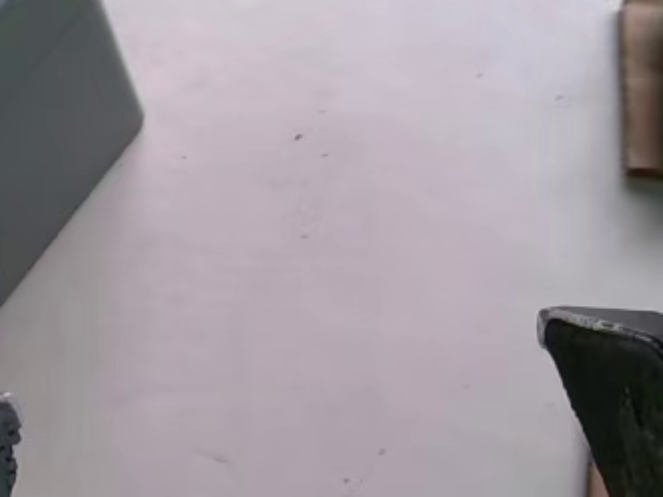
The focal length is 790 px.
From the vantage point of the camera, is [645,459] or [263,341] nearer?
[645,459]

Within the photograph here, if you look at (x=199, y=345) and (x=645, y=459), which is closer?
(x=645, y=459)

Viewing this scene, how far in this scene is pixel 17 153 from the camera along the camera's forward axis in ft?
0.496

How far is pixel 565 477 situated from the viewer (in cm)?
15.9

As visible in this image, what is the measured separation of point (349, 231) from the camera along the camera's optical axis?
0.181 m

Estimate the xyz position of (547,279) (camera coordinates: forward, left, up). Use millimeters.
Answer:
(176, -46, -7)

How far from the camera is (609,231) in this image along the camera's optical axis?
18.1cm

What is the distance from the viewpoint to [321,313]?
0.567 feet

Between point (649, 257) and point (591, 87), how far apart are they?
44 millimetres

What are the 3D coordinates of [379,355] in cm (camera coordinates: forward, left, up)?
(16.9, -1.0, -2.3)

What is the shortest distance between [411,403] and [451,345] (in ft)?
0.050

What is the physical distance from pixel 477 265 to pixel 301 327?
41 mm

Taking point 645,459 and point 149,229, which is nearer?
point 645,459

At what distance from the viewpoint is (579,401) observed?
0.099 meters

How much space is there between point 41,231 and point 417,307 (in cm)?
8.6

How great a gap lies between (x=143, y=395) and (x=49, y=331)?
27 millimetres

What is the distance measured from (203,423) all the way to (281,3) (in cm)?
11.0

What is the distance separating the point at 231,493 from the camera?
0.514ft

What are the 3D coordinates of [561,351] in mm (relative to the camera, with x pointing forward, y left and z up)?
(104, -29, -13)

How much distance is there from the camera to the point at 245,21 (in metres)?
0.204

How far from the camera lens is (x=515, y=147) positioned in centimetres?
19.0
